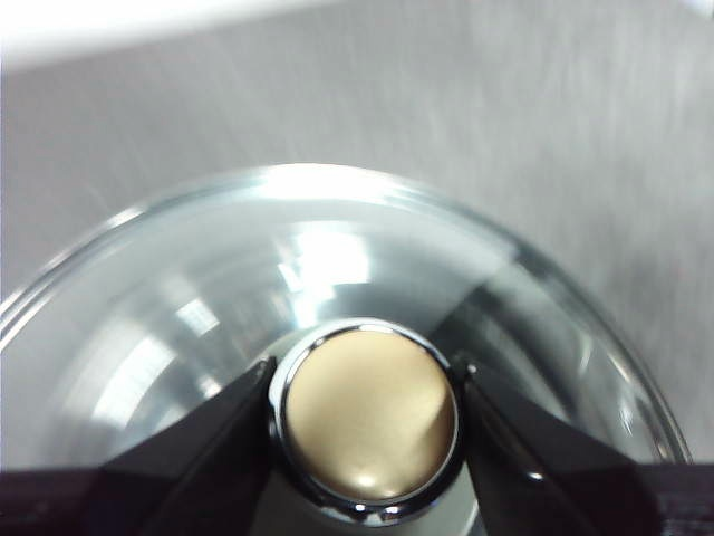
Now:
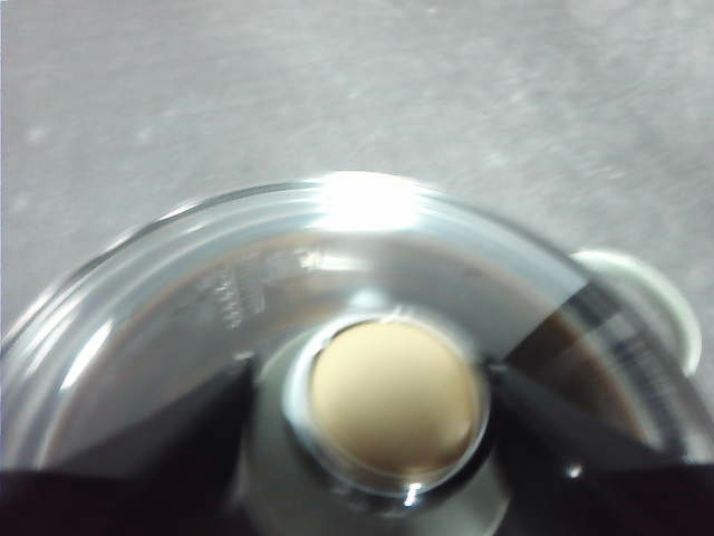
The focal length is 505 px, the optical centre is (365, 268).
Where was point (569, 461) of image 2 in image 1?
on the gripper
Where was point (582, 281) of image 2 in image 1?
moved
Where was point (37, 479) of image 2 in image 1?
on the gripper
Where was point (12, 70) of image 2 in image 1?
out of view
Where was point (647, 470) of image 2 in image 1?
on the gripper
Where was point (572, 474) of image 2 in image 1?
on the gripper
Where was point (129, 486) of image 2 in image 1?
on the gripper
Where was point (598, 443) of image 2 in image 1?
on the gripper
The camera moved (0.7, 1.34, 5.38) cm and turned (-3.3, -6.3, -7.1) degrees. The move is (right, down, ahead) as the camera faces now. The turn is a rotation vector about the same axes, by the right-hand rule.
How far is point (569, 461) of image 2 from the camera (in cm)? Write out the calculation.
Match in image 1: it moves with the camera, so can't triangulate
Depth ~ 8.5 cm
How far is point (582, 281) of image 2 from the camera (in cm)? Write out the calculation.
Match in image 1: it moved, so can't triangulate
Depth ~ 19.7 cm
